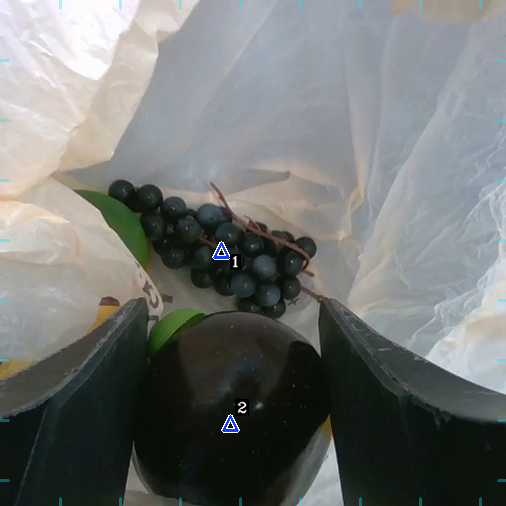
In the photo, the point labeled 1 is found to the left of the gripper.
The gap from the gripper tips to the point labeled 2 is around 4.3 cm.
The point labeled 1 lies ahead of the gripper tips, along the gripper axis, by 13.8 cm.
